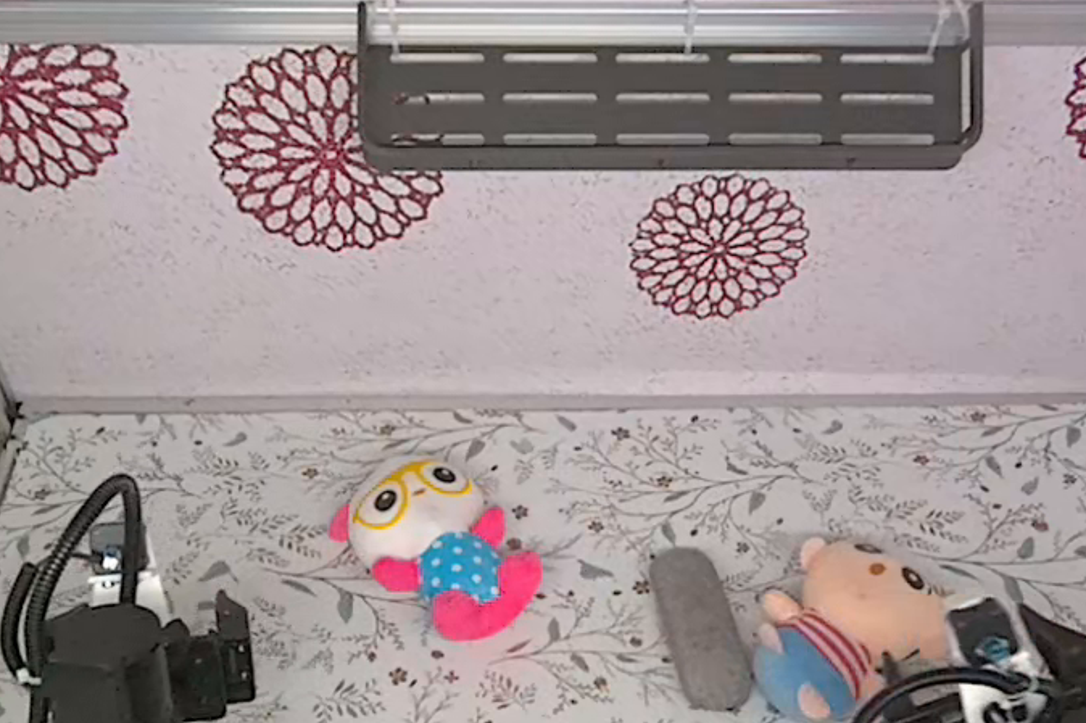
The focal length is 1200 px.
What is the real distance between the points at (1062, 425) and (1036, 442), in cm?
4.0
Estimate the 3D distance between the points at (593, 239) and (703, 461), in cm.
24.4
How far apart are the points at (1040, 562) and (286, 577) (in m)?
0.701
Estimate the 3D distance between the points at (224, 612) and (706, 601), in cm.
43.7
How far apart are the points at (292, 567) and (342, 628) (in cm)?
8.6
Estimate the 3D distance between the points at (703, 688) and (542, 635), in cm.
15.3
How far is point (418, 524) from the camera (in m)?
1.050
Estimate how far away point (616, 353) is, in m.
1.247
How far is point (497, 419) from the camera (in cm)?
123.2
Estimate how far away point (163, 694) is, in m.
0.673
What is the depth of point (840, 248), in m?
1.152
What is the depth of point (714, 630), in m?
1.022
